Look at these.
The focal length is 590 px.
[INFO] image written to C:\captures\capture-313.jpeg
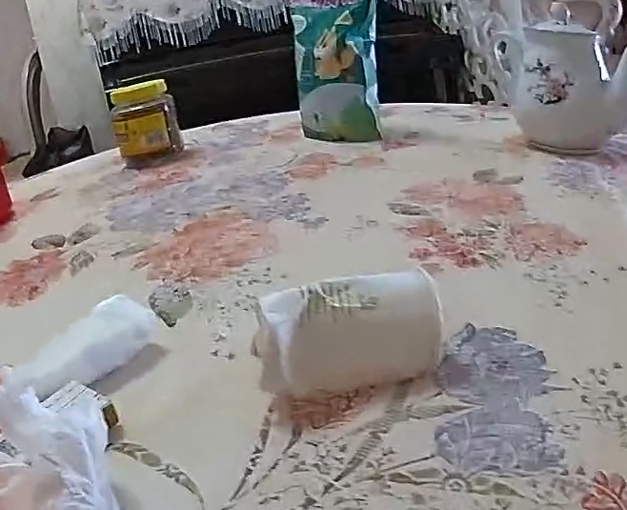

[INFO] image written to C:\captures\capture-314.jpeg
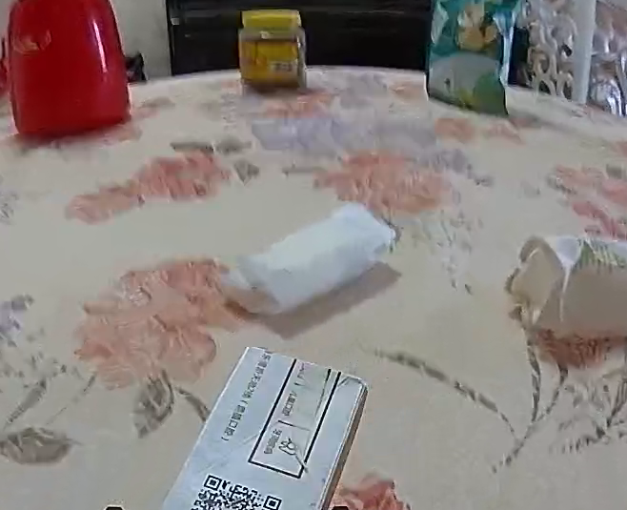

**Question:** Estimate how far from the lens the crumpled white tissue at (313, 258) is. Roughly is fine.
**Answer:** Around 29 cm.

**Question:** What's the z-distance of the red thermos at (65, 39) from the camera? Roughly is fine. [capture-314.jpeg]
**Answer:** The depth is 56 cm.

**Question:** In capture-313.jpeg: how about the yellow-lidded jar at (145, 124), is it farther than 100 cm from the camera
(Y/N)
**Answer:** N

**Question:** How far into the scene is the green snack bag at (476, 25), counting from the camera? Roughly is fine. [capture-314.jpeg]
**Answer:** 68 cm or so.

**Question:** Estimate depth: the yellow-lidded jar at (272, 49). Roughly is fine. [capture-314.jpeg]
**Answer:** Its depth is about 73 cm.

